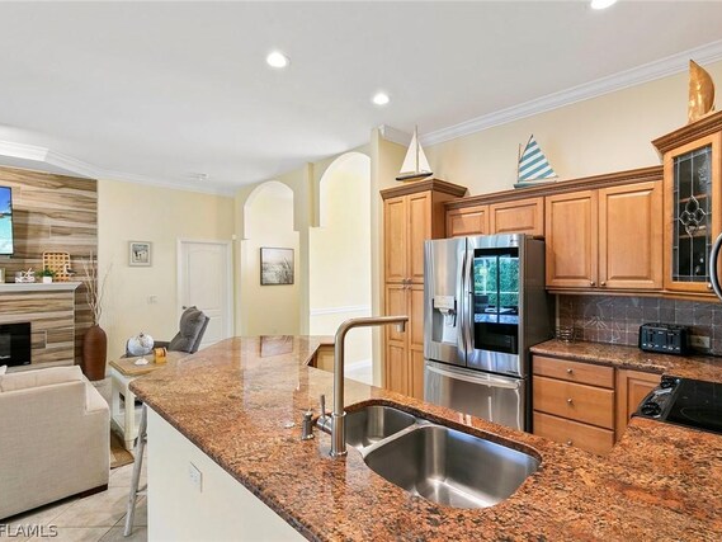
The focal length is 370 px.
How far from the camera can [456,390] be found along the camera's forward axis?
2.92 metres

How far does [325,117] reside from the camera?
342 cm

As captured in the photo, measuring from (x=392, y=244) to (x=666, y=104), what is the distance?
231 cm

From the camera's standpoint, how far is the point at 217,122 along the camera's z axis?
362 cm

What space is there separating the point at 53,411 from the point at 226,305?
4199 millimetres

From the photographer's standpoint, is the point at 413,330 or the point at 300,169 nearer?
the point at 413,330

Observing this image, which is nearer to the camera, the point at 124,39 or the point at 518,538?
the point at 518,538

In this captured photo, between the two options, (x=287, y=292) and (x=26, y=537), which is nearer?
(x=26, y=537)

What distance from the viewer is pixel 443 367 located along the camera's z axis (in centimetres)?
301

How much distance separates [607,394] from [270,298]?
5.38 metres

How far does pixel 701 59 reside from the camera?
2.33m

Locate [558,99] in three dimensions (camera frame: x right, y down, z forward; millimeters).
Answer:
(1608, -1389, 2943)

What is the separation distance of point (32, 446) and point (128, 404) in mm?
913

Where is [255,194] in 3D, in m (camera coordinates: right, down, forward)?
(-1.73, -1.26, 6.16)

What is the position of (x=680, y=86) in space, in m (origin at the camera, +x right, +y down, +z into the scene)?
(2.18, -1.25, 2.44)

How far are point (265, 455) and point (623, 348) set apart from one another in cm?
262

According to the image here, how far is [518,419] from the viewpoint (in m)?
2.60

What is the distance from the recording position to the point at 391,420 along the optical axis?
1460 mm

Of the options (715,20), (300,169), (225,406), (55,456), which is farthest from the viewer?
(300,169)

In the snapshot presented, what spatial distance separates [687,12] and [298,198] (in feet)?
13.3

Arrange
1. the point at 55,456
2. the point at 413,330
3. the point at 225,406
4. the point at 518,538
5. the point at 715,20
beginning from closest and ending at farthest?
1. the point at 518,538
2. the point at 225,406
3. the point at 715,20
4. the point at 55,456
5. the point at 413,330

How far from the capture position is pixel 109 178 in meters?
5.47

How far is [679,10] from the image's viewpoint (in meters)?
1.98
